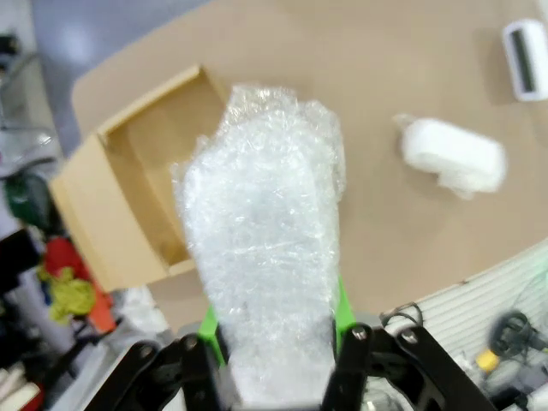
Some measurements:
Operator: From where this photo was taken, how far away is the spot at pixel [430, 265] in centimeters? A rough figure will do.
Robot: approx. 50 cm
Operator: Has the spot at pixel [290, 264] got more than 8.4 cm of space between it and the camera? (Y/N)
Robot: Y
Operator: checking depth order, the spot at pixel [342, 27] or the spot at pixel [58, 115] nearer the camera?
Robot: the spot at pixel [342, 27]
Operator: Compute the depth of the spot at pixel [133, 48] in camera coordinates. Use centimeters. A rough figure will do.
Robot: approx. 44 cm
Operator: Which is at less depth: the spot at pixel [53, 89] or the spot at pixel [505, 145]?
Robot: the spot at pixel [505, 145]
